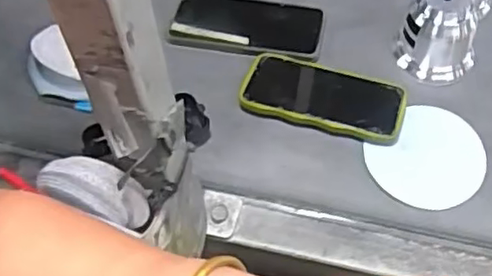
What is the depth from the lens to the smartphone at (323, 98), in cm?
64.0
